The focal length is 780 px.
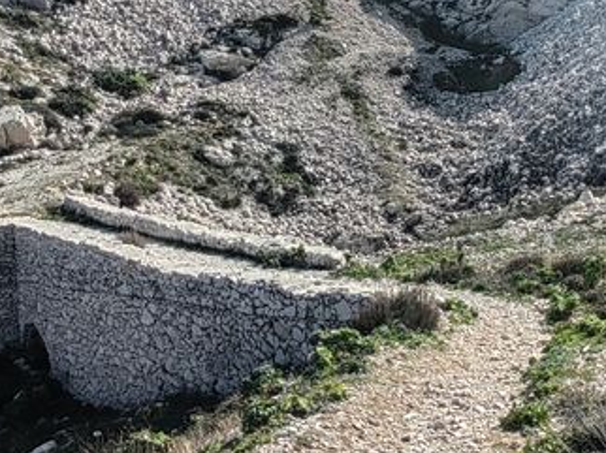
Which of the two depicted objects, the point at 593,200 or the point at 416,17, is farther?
the point at 416,17

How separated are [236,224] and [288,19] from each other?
62.3 ft

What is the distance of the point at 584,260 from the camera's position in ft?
51.2

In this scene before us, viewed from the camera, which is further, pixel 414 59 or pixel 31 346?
pixel 414 59

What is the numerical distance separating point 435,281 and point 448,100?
18591mm

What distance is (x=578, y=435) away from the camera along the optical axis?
869cm

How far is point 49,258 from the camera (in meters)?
20.1

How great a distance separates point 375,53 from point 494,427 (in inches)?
1192

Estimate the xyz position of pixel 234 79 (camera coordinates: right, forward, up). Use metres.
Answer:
(-3.11, 35.95, 6.75)

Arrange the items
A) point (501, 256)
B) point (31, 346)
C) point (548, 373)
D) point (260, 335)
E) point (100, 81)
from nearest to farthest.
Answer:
point (548, 373) → point (260, 335) → point (501, 256) → point (31, 346) → point (100, 81)

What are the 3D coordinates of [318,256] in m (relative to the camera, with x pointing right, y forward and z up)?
(0.38, 17.27, -0.63)

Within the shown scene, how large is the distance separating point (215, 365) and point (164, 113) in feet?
60.9

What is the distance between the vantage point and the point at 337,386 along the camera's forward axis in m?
11.3

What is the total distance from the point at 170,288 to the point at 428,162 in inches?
580

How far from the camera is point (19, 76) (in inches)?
1275

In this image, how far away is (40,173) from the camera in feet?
86.7

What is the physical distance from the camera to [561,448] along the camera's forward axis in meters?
8.58

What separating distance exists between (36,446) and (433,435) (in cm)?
956

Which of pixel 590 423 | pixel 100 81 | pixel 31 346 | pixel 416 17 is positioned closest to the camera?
pixel 590 423

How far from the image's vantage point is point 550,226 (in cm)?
1949

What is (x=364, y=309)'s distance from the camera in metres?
13.8

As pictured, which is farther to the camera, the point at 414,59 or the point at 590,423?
the point at 414,59

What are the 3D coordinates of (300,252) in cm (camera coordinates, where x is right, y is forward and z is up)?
(-3, 1741, -55)
